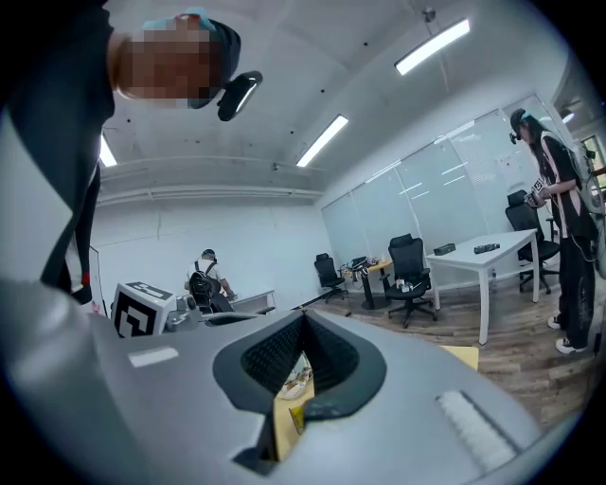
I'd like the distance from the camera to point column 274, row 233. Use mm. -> Approximately 3144 mm.
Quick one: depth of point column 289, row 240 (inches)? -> Approximately 130.0 in.
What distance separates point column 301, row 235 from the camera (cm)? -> Approximately 350.2 cm.
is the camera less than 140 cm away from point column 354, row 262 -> No.
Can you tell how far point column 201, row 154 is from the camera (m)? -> Approximately 2.272 m.
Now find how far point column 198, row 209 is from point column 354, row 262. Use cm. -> Approximately 309.1 cm.
